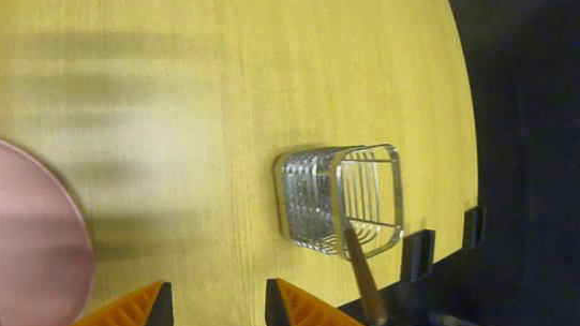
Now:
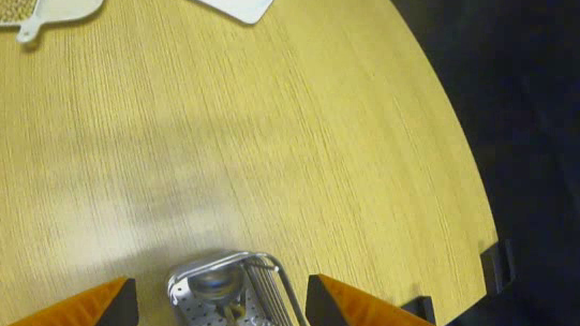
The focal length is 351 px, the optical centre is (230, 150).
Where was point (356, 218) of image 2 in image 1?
[400, 149]
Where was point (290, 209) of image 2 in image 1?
[362, 128]
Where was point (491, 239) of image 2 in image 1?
[473, 203]
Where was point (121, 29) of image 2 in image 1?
out of view
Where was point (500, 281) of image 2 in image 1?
[474, 239]
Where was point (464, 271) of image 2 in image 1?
[453, 221]
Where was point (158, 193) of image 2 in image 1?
[276, 89]
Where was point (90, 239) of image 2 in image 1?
[215, 116]
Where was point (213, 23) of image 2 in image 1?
out of view
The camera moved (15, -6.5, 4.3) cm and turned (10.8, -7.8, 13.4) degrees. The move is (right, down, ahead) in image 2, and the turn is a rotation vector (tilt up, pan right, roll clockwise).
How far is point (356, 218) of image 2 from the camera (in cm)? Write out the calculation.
In image 1: (400, 149)
Lens distortion: too large to triangulate
Depth by eye ≈ 34.9 cm
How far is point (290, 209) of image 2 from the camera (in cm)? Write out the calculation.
In image 1: (362, 128)
Lens distortion: too large to triangulate
Depth by eye ≈ 33.5 cm
